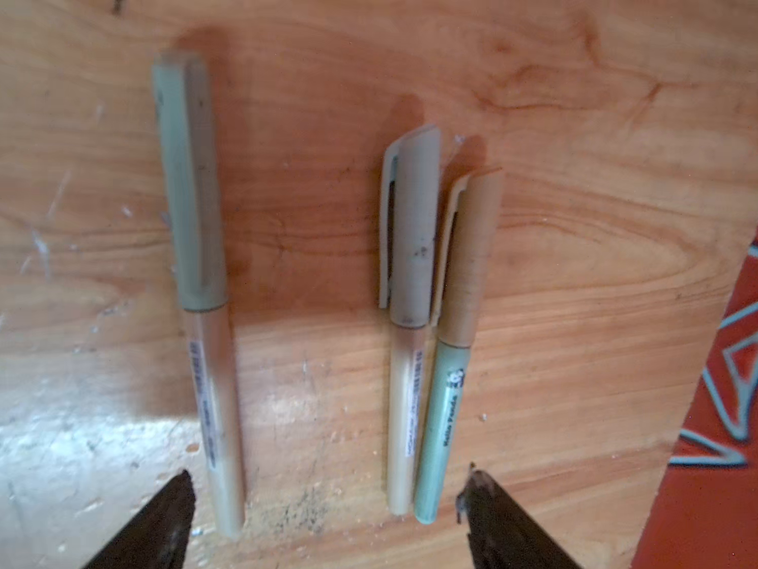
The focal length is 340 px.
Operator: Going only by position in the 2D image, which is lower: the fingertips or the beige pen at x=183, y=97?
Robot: The fingertips.
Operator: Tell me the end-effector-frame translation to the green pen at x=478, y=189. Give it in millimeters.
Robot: 49 millimeters right / 66 millimeters up / 50 millimeters forward.
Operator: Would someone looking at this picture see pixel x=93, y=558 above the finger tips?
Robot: No.
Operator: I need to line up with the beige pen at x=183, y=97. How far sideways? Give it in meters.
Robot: 0.033 meters left.
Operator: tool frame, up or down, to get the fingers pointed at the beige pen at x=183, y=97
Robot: Up.
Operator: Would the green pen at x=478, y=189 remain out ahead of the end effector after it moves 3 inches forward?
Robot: No.
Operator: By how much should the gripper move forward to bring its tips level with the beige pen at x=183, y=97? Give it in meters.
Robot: 0.031 meters.
